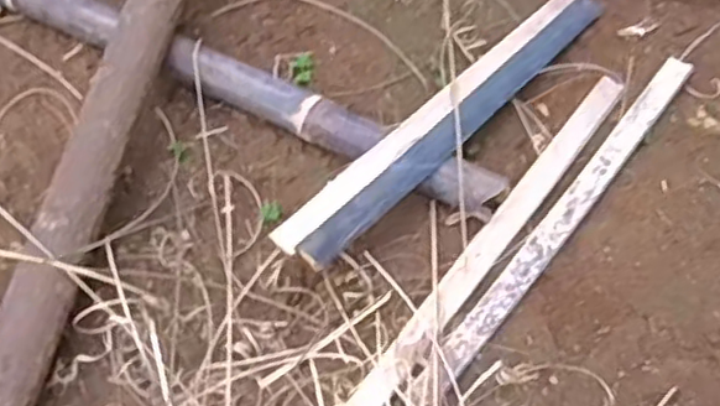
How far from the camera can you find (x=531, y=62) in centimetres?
82.6

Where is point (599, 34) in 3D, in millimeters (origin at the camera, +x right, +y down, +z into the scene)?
(258, -182, 851)

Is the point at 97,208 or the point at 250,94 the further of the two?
the point at 250,94

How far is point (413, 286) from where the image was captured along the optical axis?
0.743 meters

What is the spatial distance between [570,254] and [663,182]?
12.3 centimetres

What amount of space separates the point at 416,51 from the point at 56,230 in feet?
1.322

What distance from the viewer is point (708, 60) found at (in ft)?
2.687

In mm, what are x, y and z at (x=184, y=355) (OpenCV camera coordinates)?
(-158, 138, 724)

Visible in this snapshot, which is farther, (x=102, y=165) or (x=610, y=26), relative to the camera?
(x=610, y=26)

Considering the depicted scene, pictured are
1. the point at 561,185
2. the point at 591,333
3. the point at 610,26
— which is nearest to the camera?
the point at 591,333

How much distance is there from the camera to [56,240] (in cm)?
71.3

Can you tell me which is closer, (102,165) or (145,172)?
(102,165)

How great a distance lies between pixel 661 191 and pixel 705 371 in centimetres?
18.0

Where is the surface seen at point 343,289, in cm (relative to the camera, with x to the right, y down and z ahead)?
(-1.5, 8.0, 74.2)

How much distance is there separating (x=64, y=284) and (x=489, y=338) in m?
0.379

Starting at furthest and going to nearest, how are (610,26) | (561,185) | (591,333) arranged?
1. (610,26)
2. (561,185)
3. (591,333)

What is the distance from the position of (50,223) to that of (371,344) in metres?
0.302

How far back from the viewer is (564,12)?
2.800 ft

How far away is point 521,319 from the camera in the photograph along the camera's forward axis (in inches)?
28.24

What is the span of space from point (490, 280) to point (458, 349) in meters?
0.075

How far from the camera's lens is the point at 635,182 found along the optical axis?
0.768 m

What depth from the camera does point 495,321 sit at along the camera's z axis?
2.336 feet

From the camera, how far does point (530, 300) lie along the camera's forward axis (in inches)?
28.58
